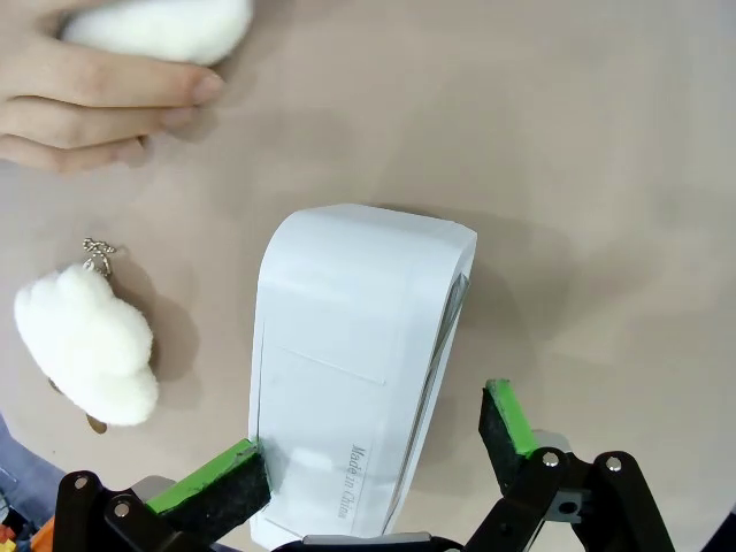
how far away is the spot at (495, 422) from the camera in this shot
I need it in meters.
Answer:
0.119 meters
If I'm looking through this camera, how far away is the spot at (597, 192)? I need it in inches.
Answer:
5.7 inches
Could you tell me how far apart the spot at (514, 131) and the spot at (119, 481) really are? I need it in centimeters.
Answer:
32.7 centimeters
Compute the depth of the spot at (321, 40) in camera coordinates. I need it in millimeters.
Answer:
146 millimeters
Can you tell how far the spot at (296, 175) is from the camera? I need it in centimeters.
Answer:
16.2 centimeters
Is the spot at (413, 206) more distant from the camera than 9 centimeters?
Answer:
yes
